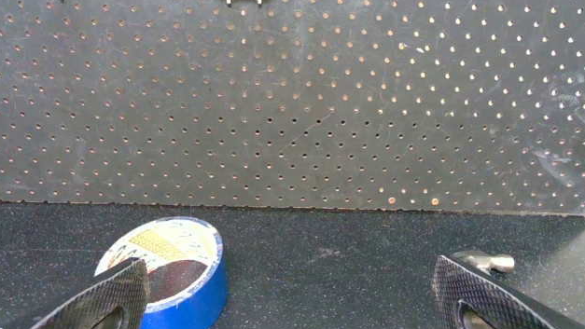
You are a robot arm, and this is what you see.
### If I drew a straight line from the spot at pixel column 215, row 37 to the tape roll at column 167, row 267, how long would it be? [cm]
22.0

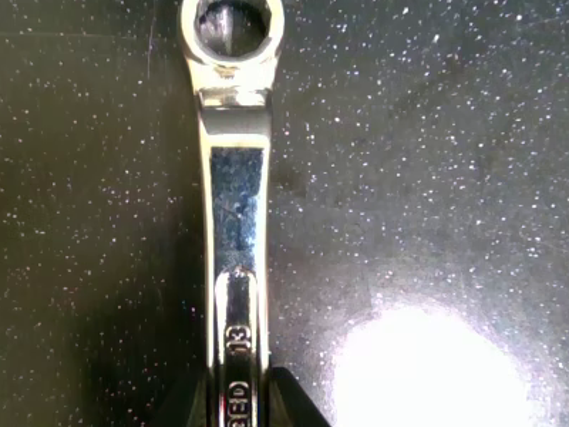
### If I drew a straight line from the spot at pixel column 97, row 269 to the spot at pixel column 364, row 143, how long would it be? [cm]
6.8

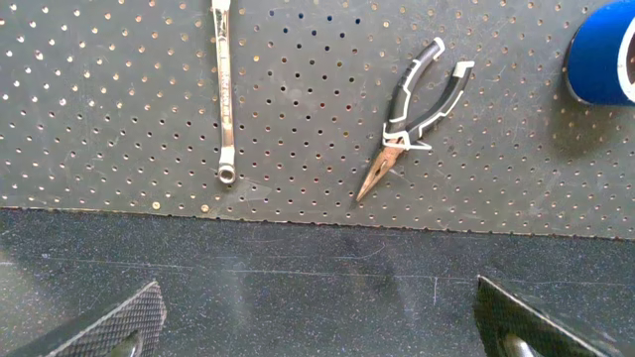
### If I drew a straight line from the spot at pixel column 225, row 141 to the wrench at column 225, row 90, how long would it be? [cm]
5.0

